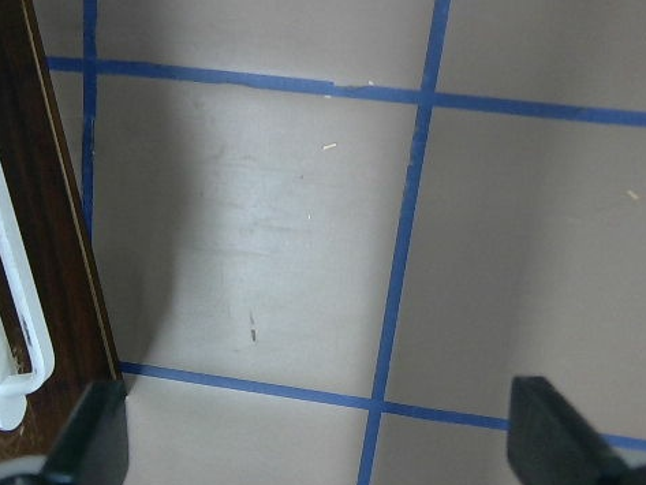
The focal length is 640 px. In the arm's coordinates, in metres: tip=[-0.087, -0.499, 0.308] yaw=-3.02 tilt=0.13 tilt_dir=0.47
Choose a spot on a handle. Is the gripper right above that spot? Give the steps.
Handle: at (6, 387)
Spot straight below the gripper: (347, 186)
Offset right in the picture ≈ -0.176 m
Offset up in the picture ≈ -0.082 m
Picture right, in the arm's axes = (cos(yaw), sin(yaw)) = (cos(-3.02), sin(-3.02)) = (-0.993, -0.121)
Picture up, in the arm's axes = (-sin(yaw), cos(yaw)) = (0.121, -0.993)
Move = offset right * picture right + offset up * picture up = -0.176 * (-0.993, -0.121) + (-0.082) * (0.121, -0.993) = (0.165, 0.103) m
Goal = tip + move = (-0.087, -0.499) + (0.165, 0.103) = (0.078, -0.396) m
Length of the move = sqrt(0.165^2 + 0.103^2) = 0.195 m
Lined up (within 0.02 m)? 0.195 >= 0.02, so no
